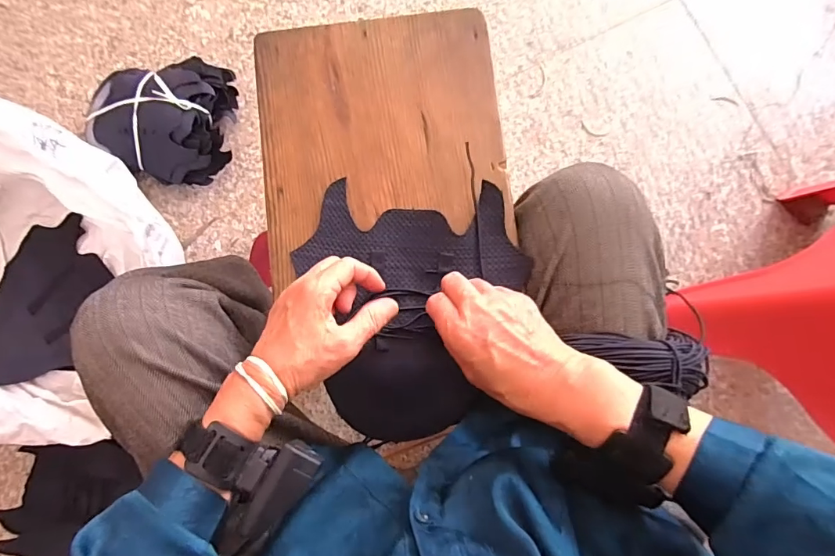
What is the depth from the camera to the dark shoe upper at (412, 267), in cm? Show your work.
Edge pixels: (405, 209), (405, 442)
Real size across the view ≈ 21.4 cm
Apparent size = 442 − 209 = 233 px
Focal length ≈ 450 px
Depth = focal length × real size / apparent size = 450 × 21.4 / 233 = 41.3 cm
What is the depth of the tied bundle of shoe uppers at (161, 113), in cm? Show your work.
Edge pixels: (86, 114), (234, 113)
Real size across the view ≈ 27.4 cm
Apparent size = √((234 − 86)² + (114 − 113)²) = 148 px
Depth = focal length × real size / apparent size = 450 × 27.4 / 148 = 83.3 cm
